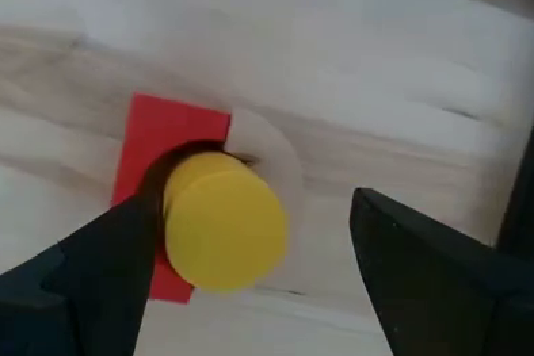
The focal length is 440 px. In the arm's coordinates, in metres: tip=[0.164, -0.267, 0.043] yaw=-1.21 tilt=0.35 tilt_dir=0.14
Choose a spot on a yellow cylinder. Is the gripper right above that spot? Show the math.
Yellow cylinder: at (222, 221)
Where the gripper would land: (256, 208)
Gap right in the image ≈ -0.009 m
Gap up in the image ≈ -0.002 m
Image right, in the arm's axes = (cos(yaw), sin(yaw)) = (cos(-1.21), sin(-1.21)) = (0.353, -0.936)
Image up, in the arm's axes = (-sin(yaw), cos(yaw)) = (0.936, 0.353)
Move = gap right × image right + gap up × image up = -0.009 × (0.353, -0.936) + (-0.002) × (0.936, 0.353) = (-0.005, 0.008) m
Goal = tip + move = (0.164, -0.267) + (-0.005, 0.008) = (0.159, -0.259) m
Distance to move = √((-0.005)² + 0.008²) = 0.009 m
Lined up (within 0.02 m)? 0.009 < 0.02, so yes
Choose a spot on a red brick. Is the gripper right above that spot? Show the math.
Red brick: at (161, 160)
Where the gripper would land: (256, 208)
Gap right in the image ≈ -0.024 m
Gap up in the image ≈ 0.009 m
Image right, in the arm's axes = (cos(yaw), sin(yaw)) = (cos(-1.21), sin(-1.21)) = (0.353, -0.936)
Image up, in the arm's axes = (-sin(yaw), cos(yaw)) = (0.936, 0.353)
Move = gap right × image right + gap up × image up = -0.024 × (0.353, -0.936) + 0.009 × (0.936, 0.353) = (0.000, 0.026) m
Goal = tip + move = (0.164, -0.267) + (0.000, 0.026) = (0.164, -0.241) m
Distance to move = √(0.000² + 0.026²) = 0.026 m
Lined up (within 0.02 m)? 0.026 ≥ 0.02, so no
